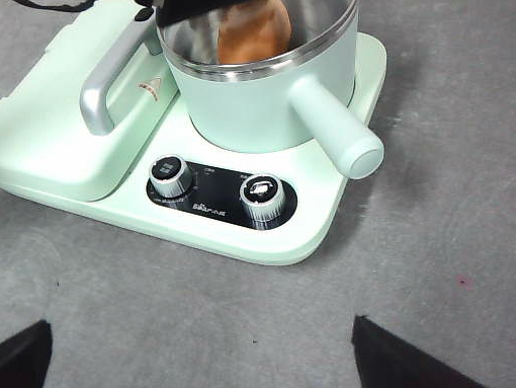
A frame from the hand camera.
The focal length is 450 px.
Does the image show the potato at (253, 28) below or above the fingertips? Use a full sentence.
In the image, the potato at (253, 28) is above the fingertips.

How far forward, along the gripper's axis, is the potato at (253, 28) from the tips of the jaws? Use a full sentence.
To be level with the potato at (253, 28), the gripper must still advance 28.6cm.

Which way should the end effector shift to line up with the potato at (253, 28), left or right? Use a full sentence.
Compared with the jaws, the potato at (253, 28) is off to the right.

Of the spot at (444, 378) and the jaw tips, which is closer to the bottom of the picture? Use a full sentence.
The spot at (444, 378) is nearer the bottom of the picture than the jaw tips.

